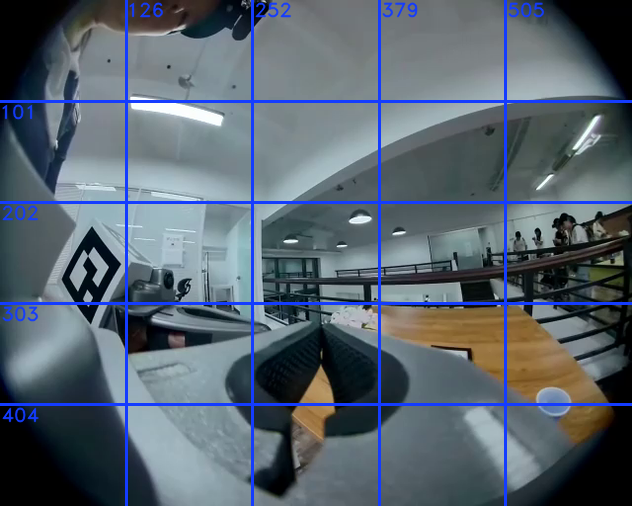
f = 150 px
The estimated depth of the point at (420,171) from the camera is 3.11 metres.
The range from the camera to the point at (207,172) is 2.17 metres.
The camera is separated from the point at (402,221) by 5.30 metres.
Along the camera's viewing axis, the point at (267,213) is 2.77 metres out.
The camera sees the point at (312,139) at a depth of 1.96 metres.
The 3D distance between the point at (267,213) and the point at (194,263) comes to 1.55 metres.
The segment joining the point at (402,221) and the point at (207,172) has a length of 6.11 metres.
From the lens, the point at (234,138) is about 2.05 metres away.
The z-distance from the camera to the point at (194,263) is 1.96 metres.
